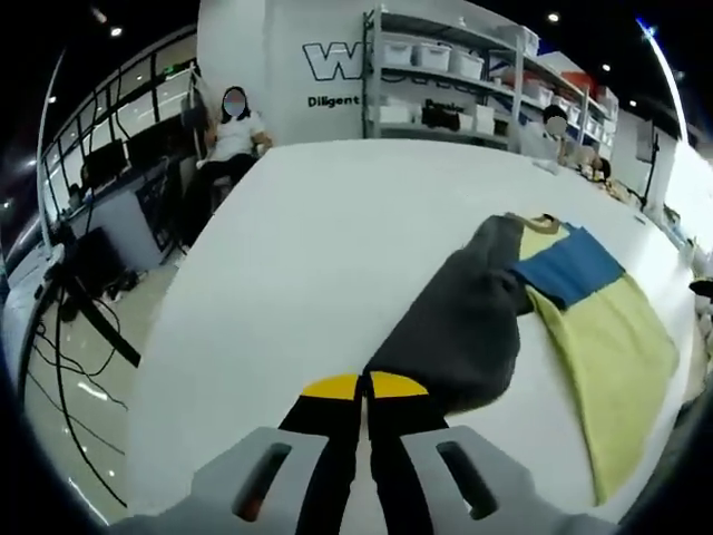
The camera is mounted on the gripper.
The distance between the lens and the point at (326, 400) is 0.079 metres.
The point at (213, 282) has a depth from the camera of 0.239 metres.
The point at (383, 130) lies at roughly 2.029 metres from the camera.
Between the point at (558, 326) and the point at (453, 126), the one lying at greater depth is the point at (453, 126).
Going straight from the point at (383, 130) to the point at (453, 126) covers 0.680 metres.
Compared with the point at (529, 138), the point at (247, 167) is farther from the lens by 0.544 metres.
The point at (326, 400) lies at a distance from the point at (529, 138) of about 1.541 metres.
